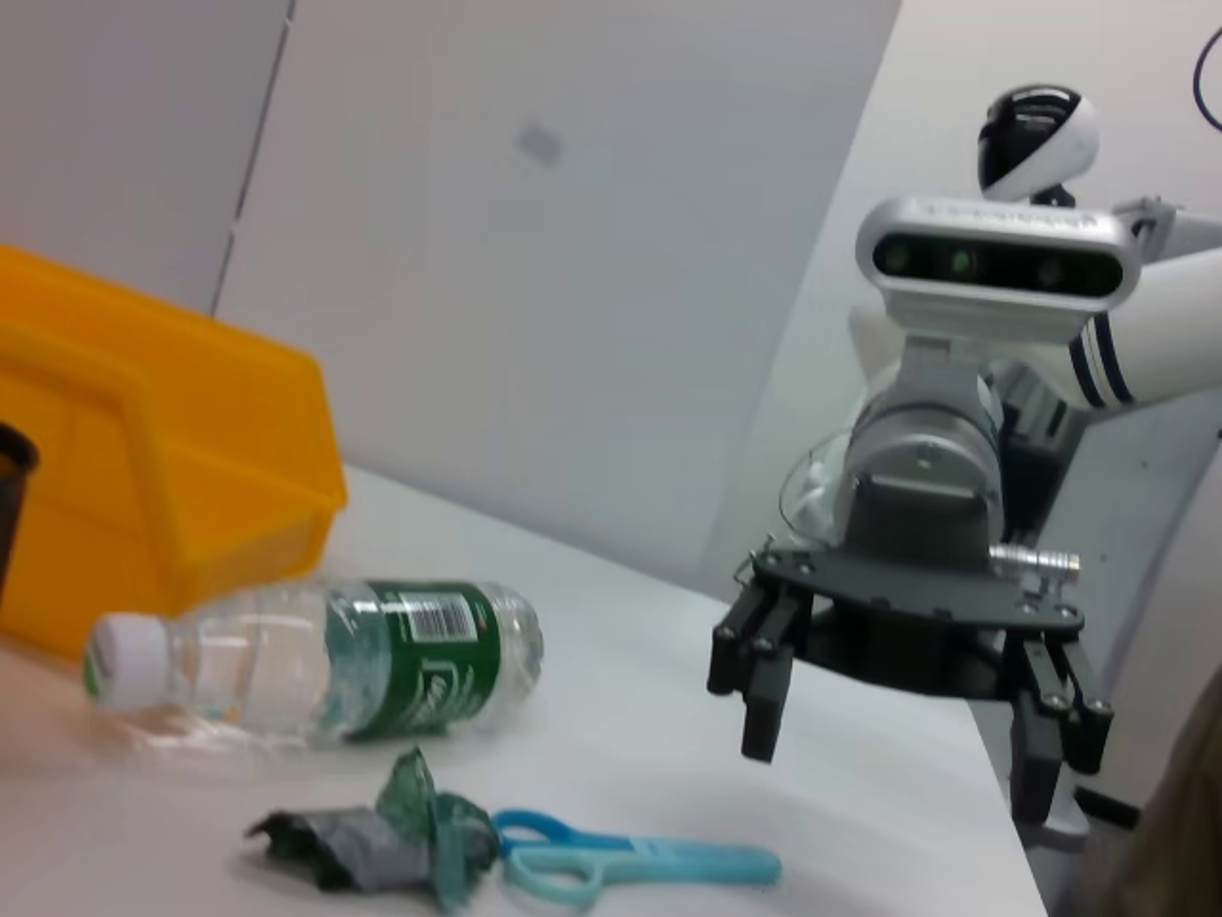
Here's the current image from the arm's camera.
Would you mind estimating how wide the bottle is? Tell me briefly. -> I'd say 0.061 metres.
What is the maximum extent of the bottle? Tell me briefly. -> I'd say 0.179 metres.
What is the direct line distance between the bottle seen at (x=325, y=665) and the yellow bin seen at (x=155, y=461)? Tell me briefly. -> That's roughly 0.093 metres.
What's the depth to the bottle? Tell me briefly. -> Looks like 0.416 metres.
